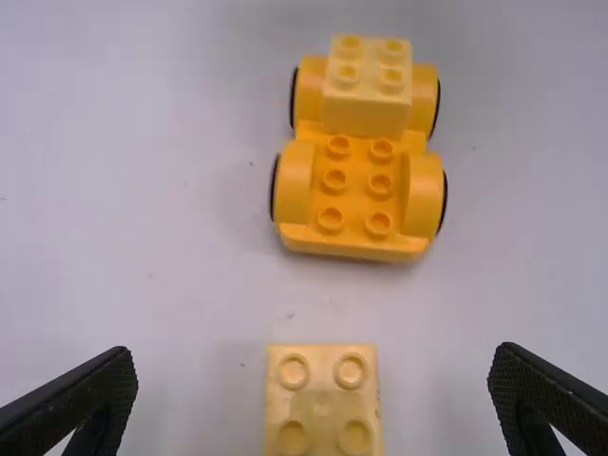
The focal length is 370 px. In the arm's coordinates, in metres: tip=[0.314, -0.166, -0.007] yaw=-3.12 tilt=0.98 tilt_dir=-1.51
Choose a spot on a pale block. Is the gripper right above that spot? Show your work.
Pale block: at (367, 87)
Where the gripper would land: (316, 374)
Offset right in the image ≈ 0.021 m
Offset up in the image ≈ 0.094 m
Image right, in the arm's axes = (cos(yaw), sin(yaw)) = (cos(-3.12), sin(-3.12)) = (-1.000, -0.022)
Image up, in the arm's axes = (-sin(yaw), cos(yaw)) = (0.022, -1.000)
Move = offset right × image right + offset up × image up = 0.021 × (-1.000, -0.022) + 0.094 × (0.022, -1.000) = (-0.019, -0.094) m
Target = tip + move = (0.314, -0.166) + (-0.019, -0.094) = (0.295, -0.260) m
Distance to move = √((-0.019)² + (-0.094)²) = 0.096 m
Lined up (within 0.02 m)? 0.096 ≥ 0.02, so no
